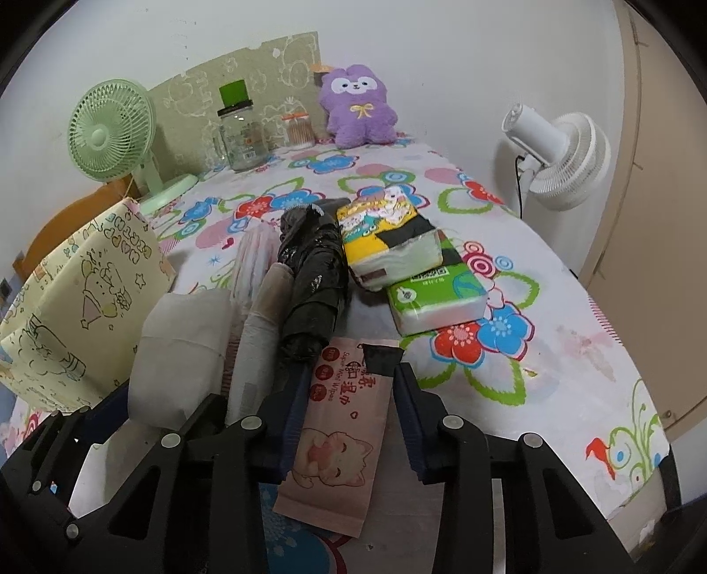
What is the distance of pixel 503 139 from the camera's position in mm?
578

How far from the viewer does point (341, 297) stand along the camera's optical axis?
137 mm

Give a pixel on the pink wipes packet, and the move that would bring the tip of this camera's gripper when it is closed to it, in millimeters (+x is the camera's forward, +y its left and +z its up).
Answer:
(340, 433), offset (-24, 6, -18)

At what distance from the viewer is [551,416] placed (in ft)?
0.338

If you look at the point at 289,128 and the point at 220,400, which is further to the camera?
the point at 289,128

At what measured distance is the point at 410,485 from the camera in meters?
0.098

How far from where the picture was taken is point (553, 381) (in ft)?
0.378

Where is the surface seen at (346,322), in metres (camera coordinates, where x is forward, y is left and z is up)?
(0.167, 0.003, -0.012)

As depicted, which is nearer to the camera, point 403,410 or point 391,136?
point 403,410

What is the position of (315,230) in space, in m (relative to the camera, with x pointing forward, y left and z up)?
(0.152, 0.020, 0.041)

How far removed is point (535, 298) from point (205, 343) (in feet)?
0.675

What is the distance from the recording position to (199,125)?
1.557ft

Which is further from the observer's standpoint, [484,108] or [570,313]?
[484,108]

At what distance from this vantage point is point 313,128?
537 mm

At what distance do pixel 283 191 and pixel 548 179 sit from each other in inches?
22.79

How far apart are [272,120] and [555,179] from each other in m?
0.663

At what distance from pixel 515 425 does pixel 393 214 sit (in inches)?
5.32

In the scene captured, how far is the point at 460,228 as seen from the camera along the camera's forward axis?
0.726ft
